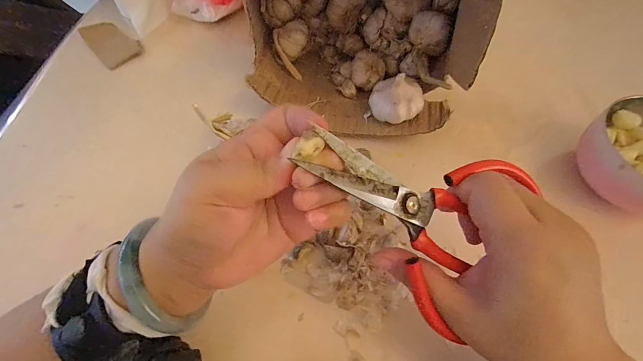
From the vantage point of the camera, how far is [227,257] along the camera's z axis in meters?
0.19

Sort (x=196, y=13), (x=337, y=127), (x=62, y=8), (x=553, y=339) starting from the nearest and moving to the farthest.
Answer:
1. (x=553, y=339)
2. (x=337, y=127)
3. (x=196, y=13)
4. (x=62, y=8)

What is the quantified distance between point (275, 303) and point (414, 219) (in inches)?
6.53

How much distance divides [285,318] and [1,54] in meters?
0.85

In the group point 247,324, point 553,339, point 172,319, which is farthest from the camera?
point 247,324

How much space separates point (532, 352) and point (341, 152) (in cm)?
14.7

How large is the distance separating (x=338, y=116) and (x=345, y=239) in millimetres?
149

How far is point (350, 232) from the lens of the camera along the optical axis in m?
0.30

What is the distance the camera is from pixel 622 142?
0.34 metres

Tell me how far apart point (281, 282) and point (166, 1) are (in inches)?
17.32

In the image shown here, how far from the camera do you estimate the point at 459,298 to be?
18.5cm

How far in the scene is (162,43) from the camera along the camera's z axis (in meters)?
0.46

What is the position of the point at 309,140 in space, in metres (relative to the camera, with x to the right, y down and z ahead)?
(-0.006, -0.020, 0.161)

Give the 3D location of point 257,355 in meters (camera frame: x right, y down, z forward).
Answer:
(-0.053, 0.147, 0.272)

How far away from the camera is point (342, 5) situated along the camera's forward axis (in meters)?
0.39

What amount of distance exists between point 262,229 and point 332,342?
0.451 feet

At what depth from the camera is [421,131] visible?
348 mm

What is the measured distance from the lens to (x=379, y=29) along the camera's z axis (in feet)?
1.28

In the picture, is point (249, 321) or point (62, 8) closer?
point (249, 321)

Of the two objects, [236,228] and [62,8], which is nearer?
[236,228]

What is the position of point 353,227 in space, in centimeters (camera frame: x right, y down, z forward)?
(3.0, 4.5, 30.5)

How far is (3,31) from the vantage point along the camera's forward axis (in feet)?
2.21

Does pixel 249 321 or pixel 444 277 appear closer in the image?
pixel 444 277
